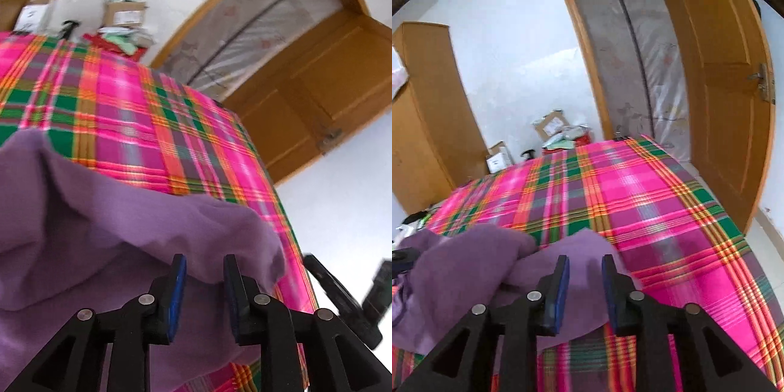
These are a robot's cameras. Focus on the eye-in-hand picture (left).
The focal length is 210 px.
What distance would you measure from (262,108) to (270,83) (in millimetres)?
249

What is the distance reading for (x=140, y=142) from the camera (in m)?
0.287

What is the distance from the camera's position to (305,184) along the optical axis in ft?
4.201

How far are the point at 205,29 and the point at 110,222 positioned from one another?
1607 mm

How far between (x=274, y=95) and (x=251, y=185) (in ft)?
4.050

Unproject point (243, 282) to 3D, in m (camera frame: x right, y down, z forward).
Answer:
(0.022, 0.041, 0.091)

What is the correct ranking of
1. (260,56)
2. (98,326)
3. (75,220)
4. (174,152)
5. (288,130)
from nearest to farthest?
(98,326) → (75,220) → (174,152) → (288,130) → (260,56)

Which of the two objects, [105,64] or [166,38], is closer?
[105,64]

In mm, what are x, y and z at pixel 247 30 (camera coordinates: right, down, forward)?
(376, -1300, 1200)

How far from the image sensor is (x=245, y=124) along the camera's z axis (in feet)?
4.980

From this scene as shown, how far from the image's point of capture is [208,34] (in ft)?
3.952

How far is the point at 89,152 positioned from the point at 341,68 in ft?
4.900

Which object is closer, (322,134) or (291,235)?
(291,235)

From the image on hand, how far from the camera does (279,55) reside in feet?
4.453

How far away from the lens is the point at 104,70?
1.062 feet

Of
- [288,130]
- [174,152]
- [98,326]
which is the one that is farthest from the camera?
[288,130]

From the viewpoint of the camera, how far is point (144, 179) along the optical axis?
25.6 cm

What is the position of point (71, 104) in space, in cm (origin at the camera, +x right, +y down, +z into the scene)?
(-17.6, -13.0, 23.5)

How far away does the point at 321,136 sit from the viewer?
100.7cm

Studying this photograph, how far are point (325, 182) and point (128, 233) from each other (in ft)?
4.462

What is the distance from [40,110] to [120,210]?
191mm

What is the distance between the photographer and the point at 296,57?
3.998ft

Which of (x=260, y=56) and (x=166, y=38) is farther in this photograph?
(x=260, y=56)
